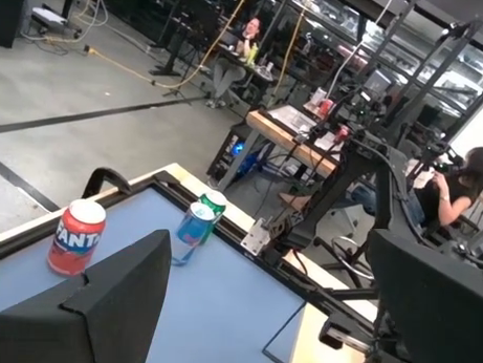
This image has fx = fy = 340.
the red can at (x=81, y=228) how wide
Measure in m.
That'd be about 0.061 meters.
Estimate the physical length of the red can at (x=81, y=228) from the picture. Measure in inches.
Looks like 5.1 inches.
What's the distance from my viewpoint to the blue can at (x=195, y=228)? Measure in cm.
About 66.7 centimeters.
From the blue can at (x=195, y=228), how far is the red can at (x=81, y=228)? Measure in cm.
About 22.5 centimeters.
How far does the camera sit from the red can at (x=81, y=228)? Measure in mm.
Around 498 millimeters.
